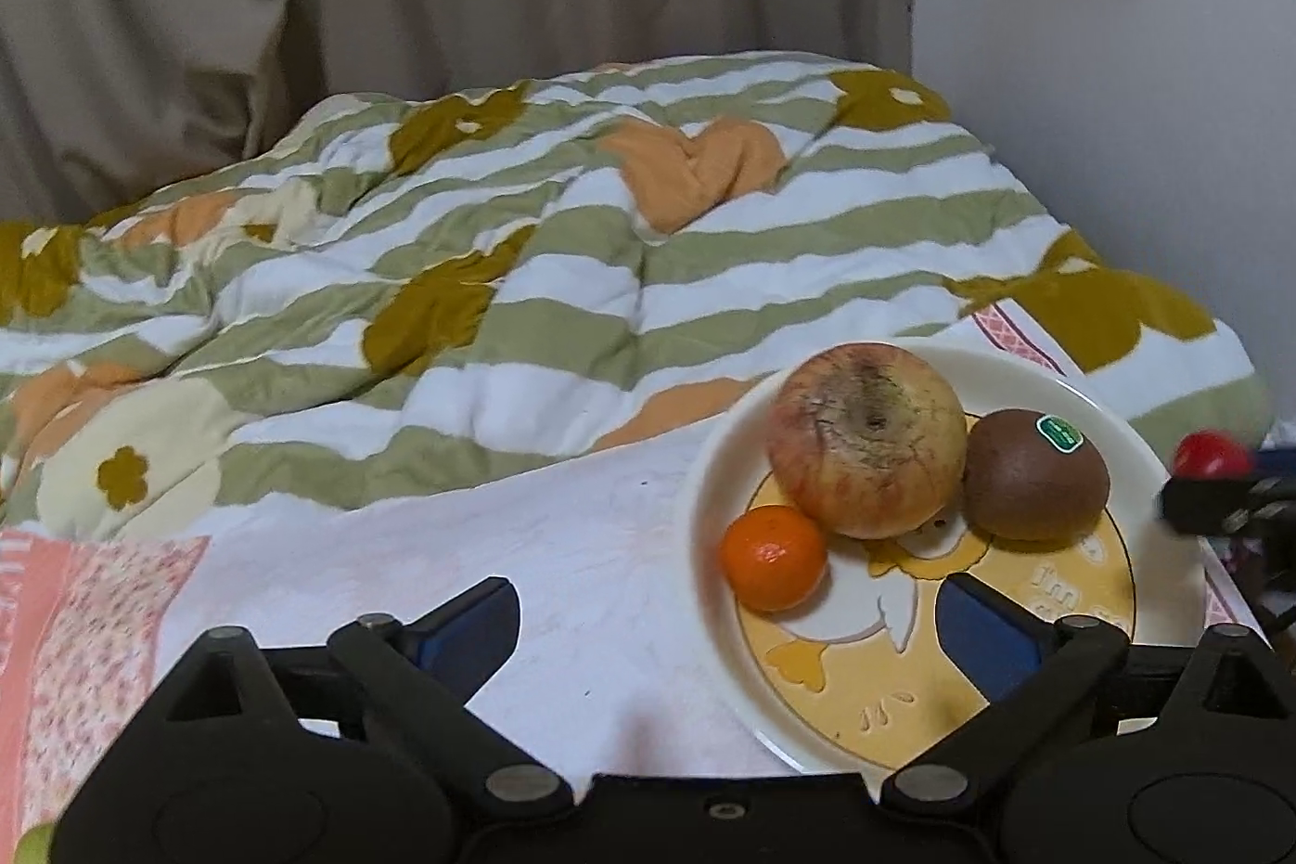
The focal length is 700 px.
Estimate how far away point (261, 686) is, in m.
0.073
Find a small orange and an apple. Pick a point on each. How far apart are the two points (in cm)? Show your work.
Small orange: pixel (775, 558), depth ≈ 23.2 cm
Apple: pixel (867, 440), depth ≈ 22.9 cm
Gap across the image ≈ 5.0 cm
Depth gap = 23.2 − 22.9 = 0.3 cm
Total distance = √(gap across the image² + depth gap²) = √(5.0² + 0.3²) = 5.0 cm
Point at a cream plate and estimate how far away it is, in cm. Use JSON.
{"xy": [1163, 577], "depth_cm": 23.0}
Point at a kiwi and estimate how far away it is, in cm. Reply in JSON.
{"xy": [1039, 477], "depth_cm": 24.1}
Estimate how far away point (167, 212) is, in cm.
73.7
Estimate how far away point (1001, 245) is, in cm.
69.1
